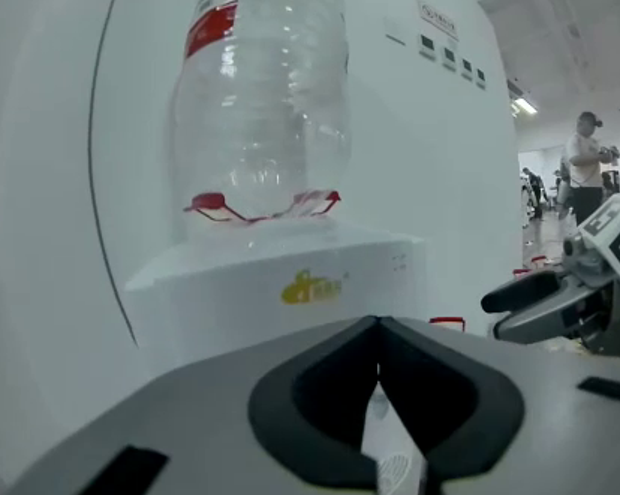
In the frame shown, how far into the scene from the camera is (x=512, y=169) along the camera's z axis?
810mm

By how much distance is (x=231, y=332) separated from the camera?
0.174 m

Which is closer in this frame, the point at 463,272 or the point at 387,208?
the point at 387,208

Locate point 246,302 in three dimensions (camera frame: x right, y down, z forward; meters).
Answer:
(-0.048, 0.042, 0.175)

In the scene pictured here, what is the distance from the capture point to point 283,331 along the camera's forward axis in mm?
187

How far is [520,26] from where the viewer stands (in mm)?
1386

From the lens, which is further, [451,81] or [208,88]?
[451,81]

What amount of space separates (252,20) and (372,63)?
44.5 cm

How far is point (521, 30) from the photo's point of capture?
4.753 ft

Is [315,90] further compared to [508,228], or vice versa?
[508,228]

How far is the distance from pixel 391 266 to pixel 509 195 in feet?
3.628

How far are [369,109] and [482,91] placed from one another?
2.351ft

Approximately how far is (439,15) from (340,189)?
0.900 meters

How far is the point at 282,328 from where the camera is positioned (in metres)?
0.186

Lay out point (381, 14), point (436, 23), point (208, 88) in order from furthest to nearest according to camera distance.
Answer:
point (436, 23)
point (381, 14)
point (208, 88)

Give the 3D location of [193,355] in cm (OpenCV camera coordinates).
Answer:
(-9.0, 8.3, 16.8)

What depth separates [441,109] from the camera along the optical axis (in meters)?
0.575

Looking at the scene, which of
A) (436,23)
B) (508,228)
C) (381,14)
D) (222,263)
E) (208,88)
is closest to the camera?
(222,263)

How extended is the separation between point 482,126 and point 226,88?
0.993m

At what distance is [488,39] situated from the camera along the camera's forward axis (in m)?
0.652

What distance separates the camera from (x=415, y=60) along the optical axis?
51.2cm

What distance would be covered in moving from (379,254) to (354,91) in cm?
46.6

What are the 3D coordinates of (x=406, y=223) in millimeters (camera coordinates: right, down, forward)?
(262, -62, 577)
